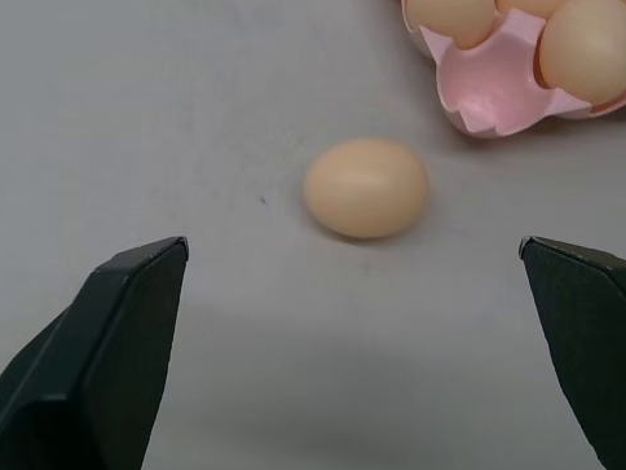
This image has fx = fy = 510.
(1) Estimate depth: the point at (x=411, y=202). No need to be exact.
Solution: ~7 in
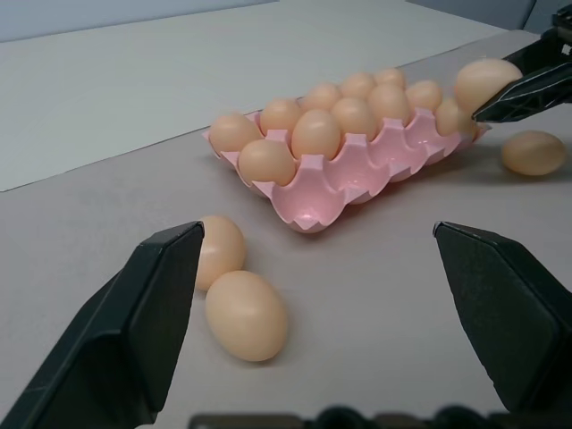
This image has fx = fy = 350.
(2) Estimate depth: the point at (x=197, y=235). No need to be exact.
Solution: ~4 in
